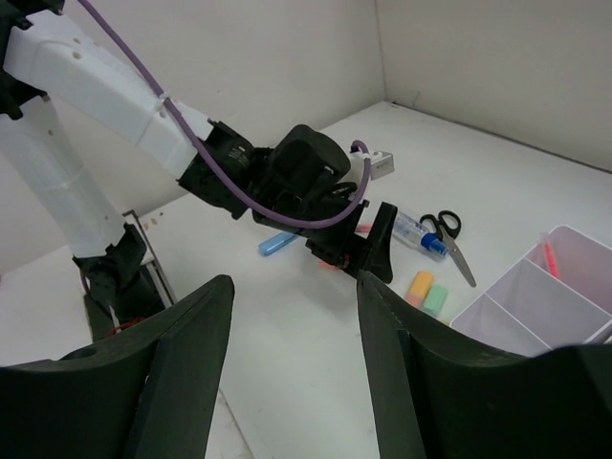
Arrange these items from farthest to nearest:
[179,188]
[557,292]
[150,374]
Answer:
[179,188] > [557,292] > [150,374]

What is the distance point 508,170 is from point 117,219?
25.84 inches

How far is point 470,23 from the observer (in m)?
0.740

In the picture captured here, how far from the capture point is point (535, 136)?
738 mm

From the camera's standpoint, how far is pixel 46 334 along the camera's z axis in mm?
597

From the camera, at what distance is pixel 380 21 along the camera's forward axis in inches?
37.25

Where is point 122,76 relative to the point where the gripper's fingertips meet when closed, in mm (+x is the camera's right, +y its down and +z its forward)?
(-168, -164, 201)

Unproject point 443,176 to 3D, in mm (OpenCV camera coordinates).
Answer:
(256, -105, 713)

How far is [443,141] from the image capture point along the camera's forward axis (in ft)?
2.659

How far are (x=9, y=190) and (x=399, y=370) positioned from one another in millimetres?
838

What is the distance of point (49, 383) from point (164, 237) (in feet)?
2.429

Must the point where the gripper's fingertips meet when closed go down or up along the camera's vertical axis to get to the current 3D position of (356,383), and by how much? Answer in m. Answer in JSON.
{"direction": "down", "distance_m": 0.158}

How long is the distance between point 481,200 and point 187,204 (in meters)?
0.586

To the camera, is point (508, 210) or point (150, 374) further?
point (508, 210)

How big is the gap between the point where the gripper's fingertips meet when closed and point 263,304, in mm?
425

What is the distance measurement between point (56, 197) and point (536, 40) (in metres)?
0.779

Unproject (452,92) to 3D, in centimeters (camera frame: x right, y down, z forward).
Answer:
(33.2, -32.0, 86.0)

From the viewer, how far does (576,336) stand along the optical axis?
366 millimetres

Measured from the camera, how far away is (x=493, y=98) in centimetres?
77.8

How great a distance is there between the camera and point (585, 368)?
0.032 m

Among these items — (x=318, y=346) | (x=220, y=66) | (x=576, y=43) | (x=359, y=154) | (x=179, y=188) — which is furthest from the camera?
(x=179, y=188)

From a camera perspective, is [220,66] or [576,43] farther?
[220,66]

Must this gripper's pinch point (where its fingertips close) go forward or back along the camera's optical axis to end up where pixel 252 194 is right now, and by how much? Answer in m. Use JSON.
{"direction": "forward", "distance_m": 0.247}

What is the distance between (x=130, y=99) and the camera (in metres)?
0.349

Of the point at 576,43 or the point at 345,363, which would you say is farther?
the point at 576,43

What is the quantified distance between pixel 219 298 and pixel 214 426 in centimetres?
37.7

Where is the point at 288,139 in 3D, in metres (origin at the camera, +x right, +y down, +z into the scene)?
(-0.020, -0.093, 0.379)
